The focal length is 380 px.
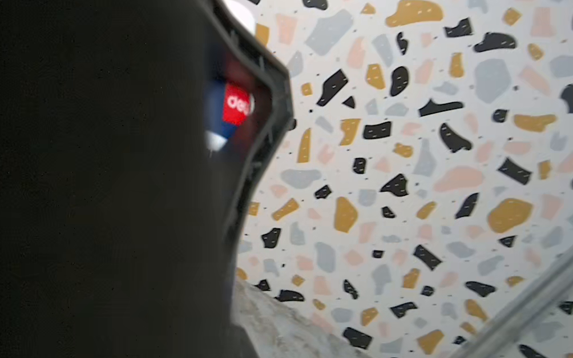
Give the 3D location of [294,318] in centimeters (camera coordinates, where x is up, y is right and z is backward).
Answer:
(-22.1, 0.2, -72.8)

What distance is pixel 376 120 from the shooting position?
0.660 meters

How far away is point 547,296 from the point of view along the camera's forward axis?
31.54 inches

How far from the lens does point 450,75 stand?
64.9 cm

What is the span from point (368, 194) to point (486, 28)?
0.923ft

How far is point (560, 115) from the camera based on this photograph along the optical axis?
699 mm

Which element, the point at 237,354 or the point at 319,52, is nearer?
the point at 237,354

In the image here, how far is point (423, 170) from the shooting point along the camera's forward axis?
0.706 metres

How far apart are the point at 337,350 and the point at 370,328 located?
10.1cm

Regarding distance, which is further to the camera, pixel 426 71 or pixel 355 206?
pixel 355 206

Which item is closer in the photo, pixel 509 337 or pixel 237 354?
pixel 237 354

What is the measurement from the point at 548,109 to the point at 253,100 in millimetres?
709

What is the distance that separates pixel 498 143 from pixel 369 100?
0.205 meters

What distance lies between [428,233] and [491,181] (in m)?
0.122

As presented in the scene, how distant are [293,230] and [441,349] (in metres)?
0.353

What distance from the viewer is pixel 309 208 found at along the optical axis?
705mm

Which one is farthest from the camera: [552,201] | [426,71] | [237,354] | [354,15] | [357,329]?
[357,329]

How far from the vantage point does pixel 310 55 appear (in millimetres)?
602

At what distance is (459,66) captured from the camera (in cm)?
64.6

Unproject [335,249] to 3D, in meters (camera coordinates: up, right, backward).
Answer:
(-0.110, 0.073, -0.744)

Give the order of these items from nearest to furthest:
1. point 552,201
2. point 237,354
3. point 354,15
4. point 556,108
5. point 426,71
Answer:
point 237,354, point 354,15, point 426,71, point 556,108, point 552,201

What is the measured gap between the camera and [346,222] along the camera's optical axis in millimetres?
726

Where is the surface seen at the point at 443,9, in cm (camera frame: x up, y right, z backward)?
(23.0, 21.3, -60.9)
